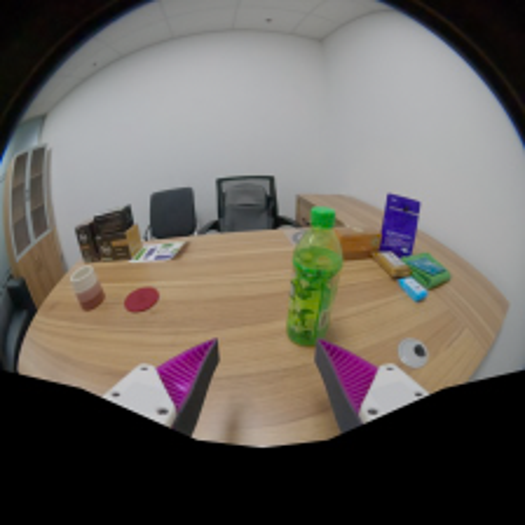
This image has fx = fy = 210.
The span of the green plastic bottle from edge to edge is 4.6 cm.
